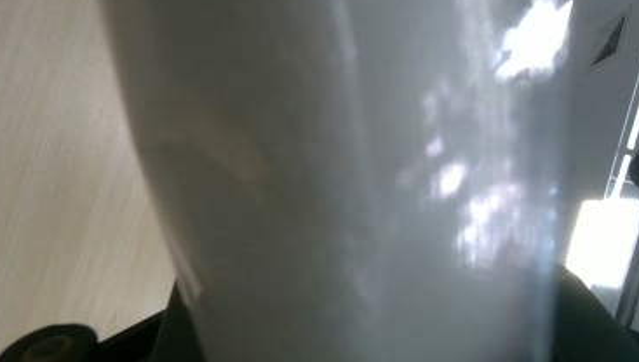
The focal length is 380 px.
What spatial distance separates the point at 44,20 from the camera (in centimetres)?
16.6

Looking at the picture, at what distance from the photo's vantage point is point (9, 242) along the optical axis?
18.6 centimetres

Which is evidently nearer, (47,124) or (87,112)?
(47,124)

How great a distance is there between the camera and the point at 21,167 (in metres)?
0.18

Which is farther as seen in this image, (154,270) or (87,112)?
(154,270)

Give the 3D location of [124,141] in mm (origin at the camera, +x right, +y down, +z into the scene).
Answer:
(-131, -26, 253)

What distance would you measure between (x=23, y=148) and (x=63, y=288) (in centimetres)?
10.8

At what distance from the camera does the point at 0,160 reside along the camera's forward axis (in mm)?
167

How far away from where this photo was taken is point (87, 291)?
0.27 meters

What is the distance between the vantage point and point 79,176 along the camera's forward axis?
0.22m

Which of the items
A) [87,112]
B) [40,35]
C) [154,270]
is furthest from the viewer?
[154,270]

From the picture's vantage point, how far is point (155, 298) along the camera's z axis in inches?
15.65

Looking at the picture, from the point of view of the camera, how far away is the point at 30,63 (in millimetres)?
166

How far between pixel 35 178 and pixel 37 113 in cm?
3.4

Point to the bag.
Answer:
[359, 192]

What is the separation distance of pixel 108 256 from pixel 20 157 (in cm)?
12.5

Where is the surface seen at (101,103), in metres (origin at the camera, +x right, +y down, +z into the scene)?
(-0.126, -0.045, 0.219)

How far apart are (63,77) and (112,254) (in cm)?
15.0
